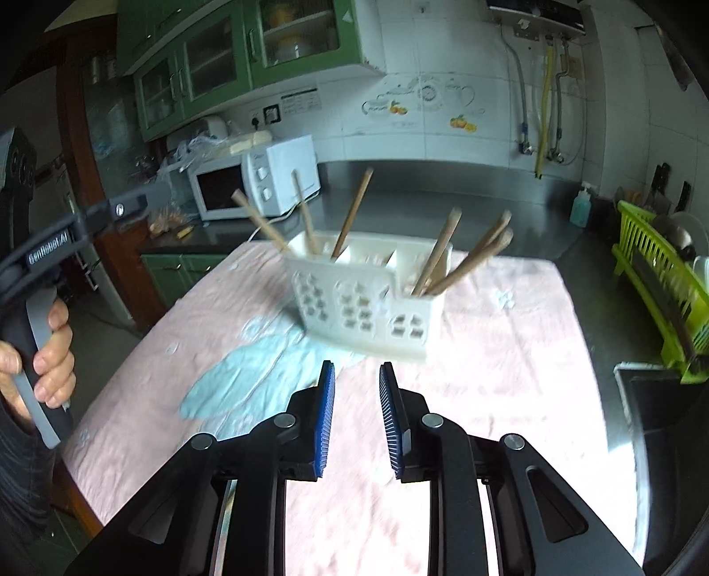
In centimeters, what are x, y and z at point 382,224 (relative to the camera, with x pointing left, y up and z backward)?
(-8.0, 21.1, -72.7)

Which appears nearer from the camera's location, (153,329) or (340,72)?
(153,329)

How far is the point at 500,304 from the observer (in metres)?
0.408

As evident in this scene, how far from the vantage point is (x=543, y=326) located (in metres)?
0.356

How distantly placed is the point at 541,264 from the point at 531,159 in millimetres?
597

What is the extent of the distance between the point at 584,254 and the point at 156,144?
6.049 ft

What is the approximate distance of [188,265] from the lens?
914mm

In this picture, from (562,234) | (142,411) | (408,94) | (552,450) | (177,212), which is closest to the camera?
(552,450)

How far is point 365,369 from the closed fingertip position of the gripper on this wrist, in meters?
0.223

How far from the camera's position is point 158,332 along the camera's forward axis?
1.470 feet

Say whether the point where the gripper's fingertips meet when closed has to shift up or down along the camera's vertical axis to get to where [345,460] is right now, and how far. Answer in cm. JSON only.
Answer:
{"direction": "down", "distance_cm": 13.0}

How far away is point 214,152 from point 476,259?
1.008 metres

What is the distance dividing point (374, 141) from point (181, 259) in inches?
34.96

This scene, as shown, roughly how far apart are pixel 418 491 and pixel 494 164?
1047 millimetres

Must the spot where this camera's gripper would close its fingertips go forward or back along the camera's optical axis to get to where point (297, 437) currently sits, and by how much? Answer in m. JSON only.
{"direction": "back", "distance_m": 0.055}

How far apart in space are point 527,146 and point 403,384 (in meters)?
0.962

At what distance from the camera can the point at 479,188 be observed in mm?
900

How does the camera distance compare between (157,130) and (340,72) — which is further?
(157,130)

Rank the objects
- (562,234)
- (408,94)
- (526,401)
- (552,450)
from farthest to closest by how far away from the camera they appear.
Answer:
(408,94), (562,234), (526,401), (552,450)

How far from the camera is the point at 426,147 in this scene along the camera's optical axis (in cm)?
89.2

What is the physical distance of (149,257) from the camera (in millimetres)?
993

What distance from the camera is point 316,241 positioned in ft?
1.164

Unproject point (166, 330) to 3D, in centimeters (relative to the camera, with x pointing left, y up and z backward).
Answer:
(37.2, -5.7, -45.0)

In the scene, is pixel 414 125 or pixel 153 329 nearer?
pixel 153 329

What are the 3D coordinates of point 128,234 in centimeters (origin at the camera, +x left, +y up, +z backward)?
(108.0, 32.3, -95.1)

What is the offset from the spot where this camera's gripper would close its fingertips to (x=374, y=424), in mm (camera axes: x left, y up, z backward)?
(-22, -101, -155)

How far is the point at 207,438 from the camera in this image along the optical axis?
6.5 cm
